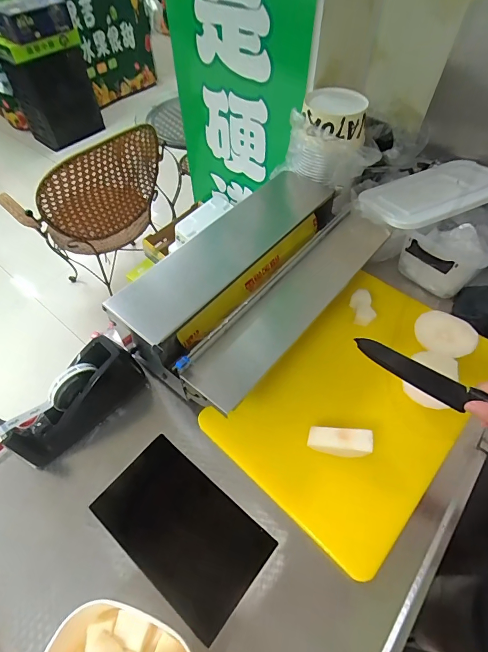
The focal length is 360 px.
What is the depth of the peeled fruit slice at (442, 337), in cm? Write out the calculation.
Endpoints: (414, 323), (477, 344)
True size ~ 11.4 cm
Size in pixels = sqrt((477 - 414)**2 + (344 - 323)**2) = 66 px
Distance from the camera = focal length * true size / size in pixels = 360 * 11.4 / 66 = 62.2 cm
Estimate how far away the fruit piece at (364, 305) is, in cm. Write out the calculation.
Endpoints: (357, 289), (367, 325)
True size ~ 7.0 cm
Size in pixels = sqrt((367 - 357)**2 + (325 - 289)**2) = 37 px
Distance from the camera = focal length * true size / size in pixels = 360 * 7.0 / 37 = 68.1 cm
